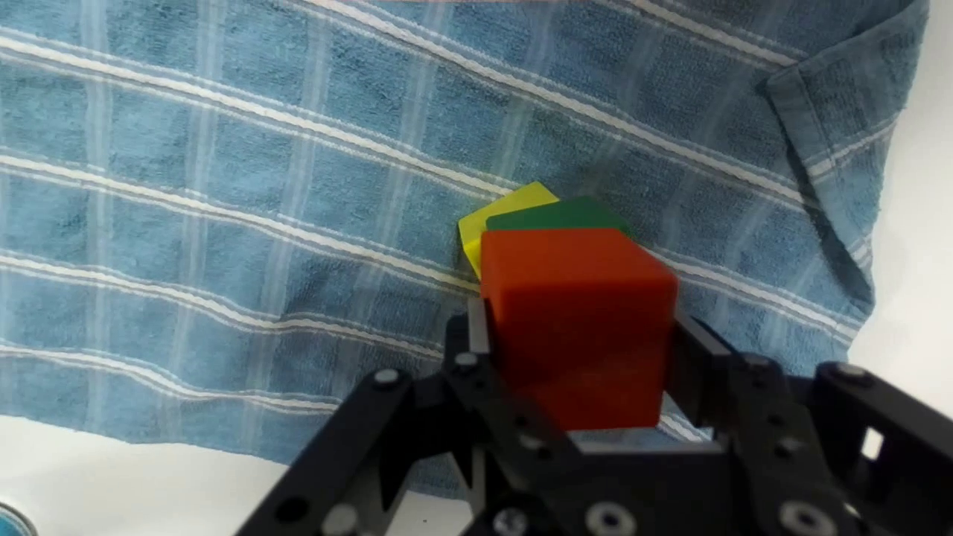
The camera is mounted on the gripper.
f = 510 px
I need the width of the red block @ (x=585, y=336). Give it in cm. 5.0 centimeters
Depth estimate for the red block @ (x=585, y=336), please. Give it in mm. 142 millimeters
